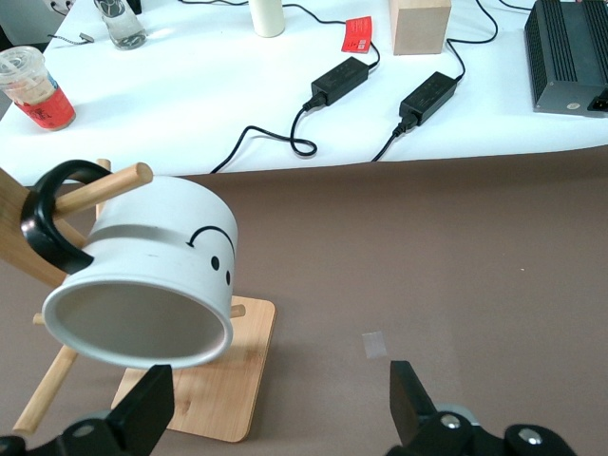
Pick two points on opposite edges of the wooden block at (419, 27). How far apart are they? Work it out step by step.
True size: about 9.9 cm
Edges: (391, 27), (446, 27)
Size in the image = 446 - 391 = 55 px
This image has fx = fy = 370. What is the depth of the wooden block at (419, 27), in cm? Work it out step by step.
Distance from the camera = focal length * true size / size in the image = 370 * 9.9 / 55 = 66.6 cm
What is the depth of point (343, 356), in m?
0.432
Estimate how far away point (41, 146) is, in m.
0.675
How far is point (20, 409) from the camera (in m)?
0.430
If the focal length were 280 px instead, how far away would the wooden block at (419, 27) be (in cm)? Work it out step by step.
Distance from the camera = focal length * true size / size in the image = 280 * 9.9 / 55 = 50.4 cm
